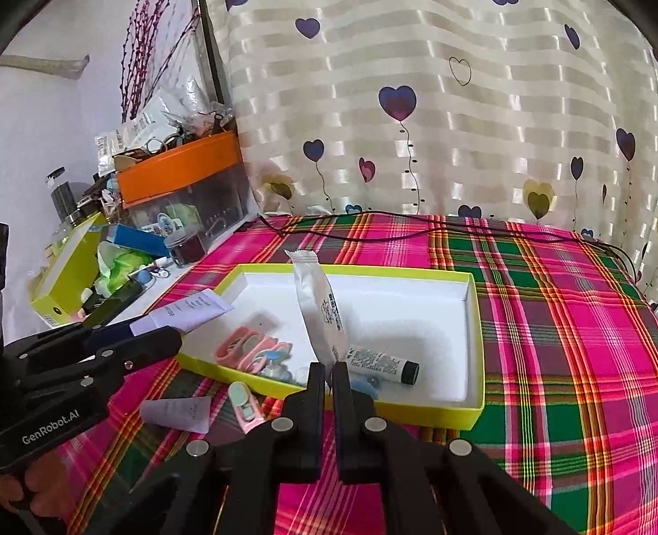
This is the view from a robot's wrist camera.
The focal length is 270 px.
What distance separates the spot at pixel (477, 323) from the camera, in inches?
7.9

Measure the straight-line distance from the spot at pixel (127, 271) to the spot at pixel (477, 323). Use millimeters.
595

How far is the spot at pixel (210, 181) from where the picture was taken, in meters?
0.518

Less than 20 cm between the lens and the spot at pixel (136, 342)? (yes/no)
yes

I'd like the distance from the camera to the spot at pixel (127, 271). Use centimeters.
45.2

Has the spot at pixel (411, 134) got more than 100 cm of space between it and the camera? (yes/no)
no

